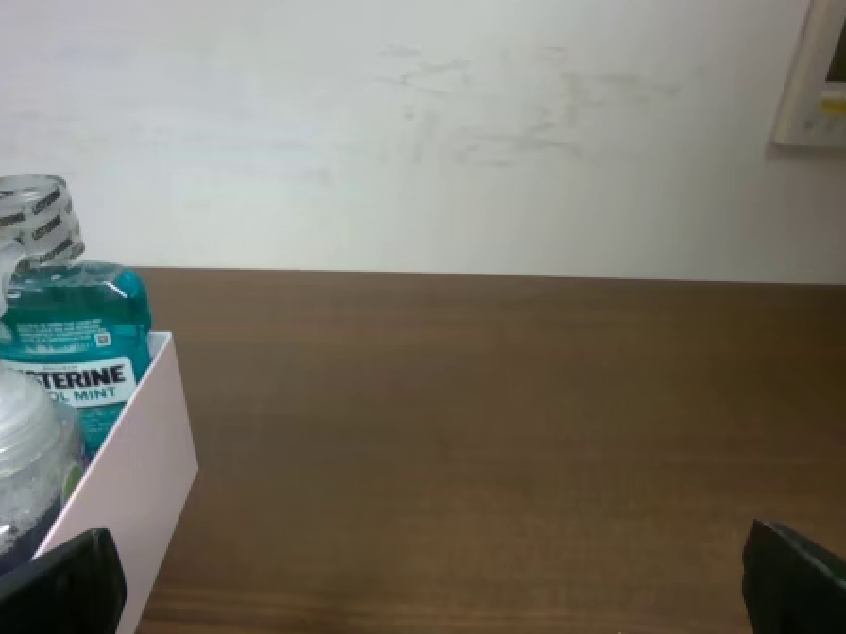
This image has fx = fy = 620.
How far off are the gripper fingertips from the teal mouthwash bottle? (in millimeters) Leave out the unit.
245
